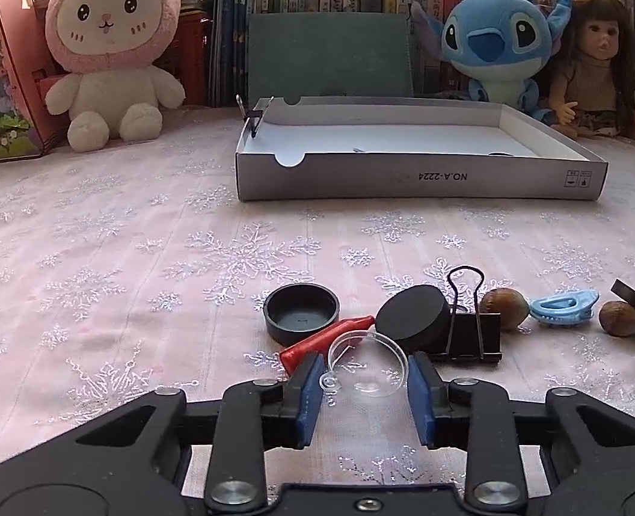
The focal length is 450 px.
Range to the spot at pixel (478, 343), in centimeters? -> Roughly 18.0 centimeters from the viewpoint.
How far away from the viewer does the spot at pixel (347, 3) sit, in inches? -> 22.8 inches.
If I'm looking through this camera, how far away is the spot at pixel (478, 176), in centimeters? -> 31.4 centimeters or so.
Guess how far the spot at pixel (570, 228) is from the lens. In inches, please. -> That's 11.2 inches.
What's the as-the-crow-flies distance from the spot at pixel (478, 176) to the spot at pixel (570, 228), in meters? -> The distance is about 0.079 meters.
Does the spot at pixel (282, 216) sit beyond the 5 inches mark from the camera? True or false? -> true
